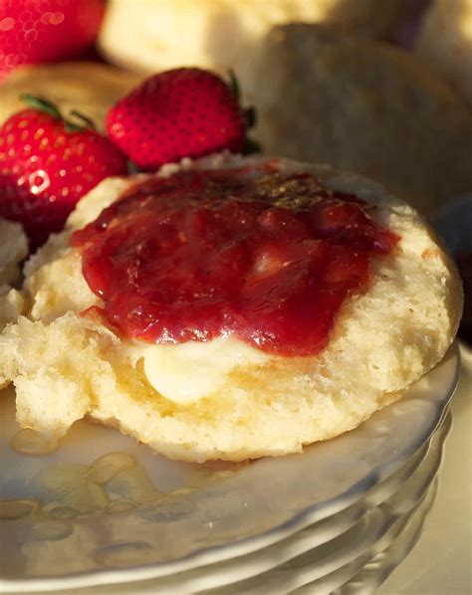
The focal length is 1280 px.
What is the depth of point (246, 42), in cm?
37.3
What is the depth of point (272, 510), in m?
0.197
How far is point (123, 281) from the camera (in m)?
0.230
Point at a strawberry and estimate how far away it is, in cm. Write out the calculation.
Location: (177, 118)
Endpoints: (107, 129), (249, 110)
Span in the image = sqrt((249 - 107)^2 + (129 - 110)^2) = 143 px
Real span ≈ 3.2 cm
Depth = focal length * real span / span in the image = 1280 * 3.2 / 143 = 28.6 cm
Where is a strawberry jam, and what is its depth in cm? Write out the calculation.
Location: (230, 257)
Endpoints: (84, 263), (391, 248)
Span in the image = sqrt((391 - 84)^2 + (263 - 248)^2) = 307 px
Real span ≈ 5.5 cm
Depth = focal length * real span / span in the image = 1280 * 5.5 / 307 = 22.9 cm
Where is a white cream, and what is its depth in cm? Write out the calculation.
Location: (194, 366)
Endpoints: (145, 375), (267, 355)
Span in the image = sqrt((267 - 145)^2 + (375 - 355)^2) = 124 px
Real span ≈ 2.1 cm
Depth = focal length * real span / span in the image = 1280 * 2.1 / 124 = 21.7 cm
